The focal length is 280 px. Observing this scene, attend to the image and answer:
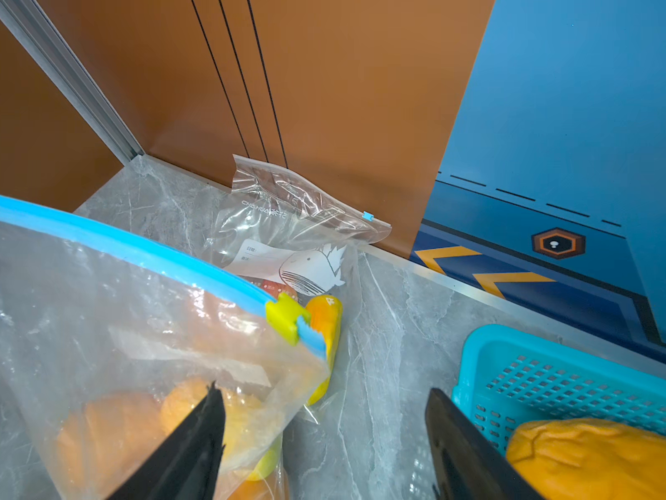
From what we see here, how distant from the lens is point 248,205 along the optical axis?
48.3 cm

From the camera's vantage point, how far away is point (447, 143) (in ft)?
0.876

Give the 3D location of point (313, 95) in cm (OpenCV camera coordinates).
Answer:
(-2.1, -15.2, 29.1)

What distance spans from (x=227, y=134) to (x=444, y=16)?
319 mm

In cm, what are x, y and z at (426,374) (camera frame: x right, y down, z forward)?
(11.2, 13.8, 34.2)

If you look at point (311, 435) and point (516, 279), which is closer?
point (311, 435)

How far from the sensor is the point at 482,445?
0.071m

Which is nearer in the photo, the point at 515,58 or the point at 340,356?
the point at 515,58

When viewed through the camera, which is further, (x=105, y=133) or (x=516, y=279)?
(x=105, y=133)

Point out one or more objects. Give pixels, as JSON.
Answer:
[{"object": "yellow slider", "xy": [287, 318]}, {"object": "bag", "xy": [86, 324]}]

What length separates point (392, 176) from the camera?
328 millimetres

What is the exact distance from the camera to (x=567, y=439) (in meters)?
0.256

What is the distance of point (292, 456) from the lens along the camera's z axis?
30.8 centimetres

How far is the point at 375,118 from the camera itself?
0.281 meters

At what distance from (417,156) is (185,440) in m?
0.288

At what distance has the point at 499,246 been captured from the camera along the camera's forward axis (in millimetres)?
336

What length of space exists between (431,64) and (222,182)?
1.396 feet

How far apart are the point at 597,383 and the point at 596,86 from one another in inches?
8.74
